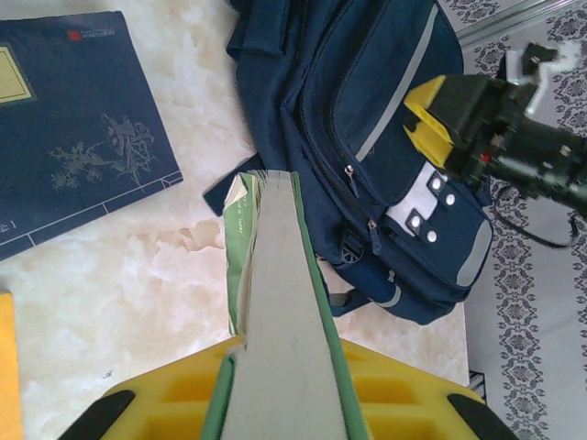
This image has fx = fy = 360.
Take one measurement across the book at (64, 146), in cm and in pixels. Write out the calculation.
Real size ≈ 13.1 cm
Edge pixels: (18, 20), (92, 220)
Size in the image = sqrt((92 - 18)^2 + (220 - 20)^2) = 213 px
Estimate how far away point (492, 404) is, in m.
0.73
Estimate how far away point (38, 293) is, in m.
0.23
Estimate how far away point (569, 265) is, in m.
0.66
